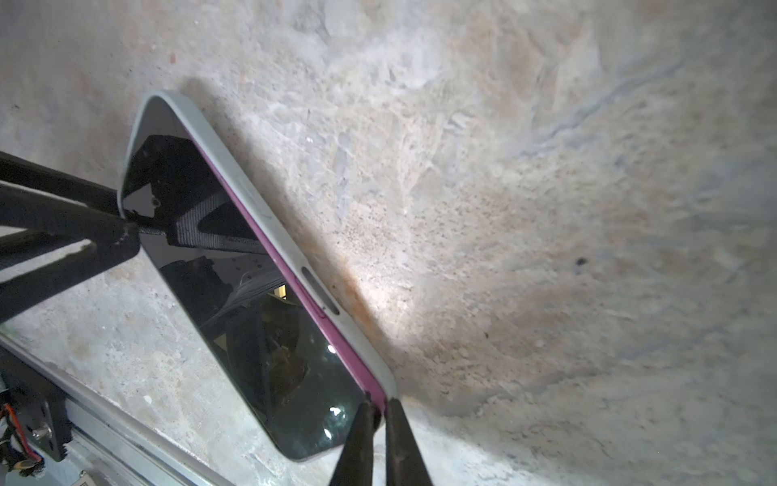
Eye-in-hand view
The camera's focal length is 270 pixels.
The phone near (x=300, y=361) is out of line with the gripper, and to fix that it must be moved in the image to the right.
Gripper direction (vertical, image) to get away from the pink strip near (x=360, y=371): down.
